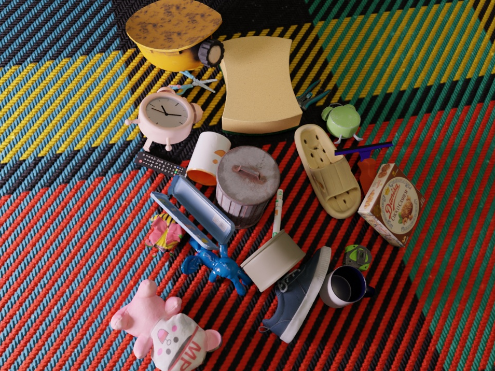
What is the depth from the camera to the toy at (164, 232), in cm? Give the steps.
Edge pixels: (170, 215), (159, 250)
True size parallel to the image plane ≈ 8.1 cm
Size in the image = sqrt((170 - 159)^2 + (250 - 215)^2) = 37 px
Focal length ≈ 480 px
Depth = focal length * true size / size in the image = 480 * 8.1 / 37 = 105.1 cm
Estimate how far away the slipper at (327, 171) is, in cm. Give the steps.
Edge pixels: (306, 124), (350, 216)
True size parallel to the image plane ≈ 24.9 cm
Size in the image = sqrt((350 - 306)^2 + (216 - 124)^2) = 102 px
Depth = focal length * true size / size in the image = 480 * 24.9 / 102 = 117.2 cm
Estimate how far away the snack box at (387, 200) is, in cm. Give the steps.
Edge pixels: (386, 163), (402, 246)
True size parallel to the image plane ≈ 20.0 cm
Size in the image = sqrt((402 - 386)^2 + (246 - 163)^2) = 85 px
Depth = focal length * true size / size in the image = 480 * 20.0 / 85 = 112.9 cm
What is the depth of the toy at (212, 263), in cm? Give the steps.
Edge pixels: (187, 256), (251, 282)
True size parallel to the image plane ≈ 15.4 cm
Size in the image = sqrt((251 - 187)^2 + (282 - 256)^2) = 69 px
Depth = focal length * true size / size in the image = 480 * 15.4 / 69 = 107.1 cm
